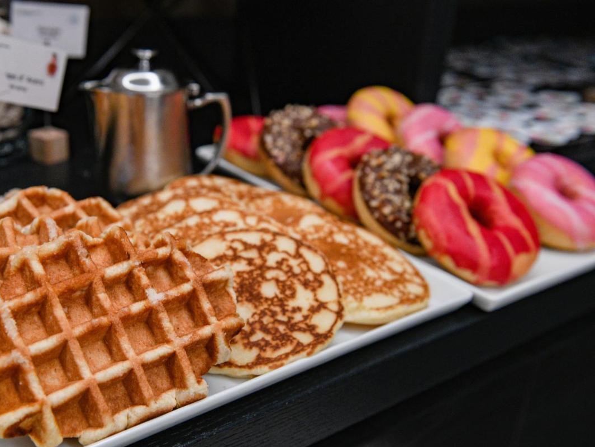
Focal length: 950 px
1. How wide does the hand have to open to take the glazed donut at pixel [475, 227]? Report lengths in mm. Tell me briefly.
roughly 89 mm
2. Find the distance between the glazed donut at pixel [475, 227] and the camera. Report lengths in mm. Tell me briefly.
Close to 625 mm.
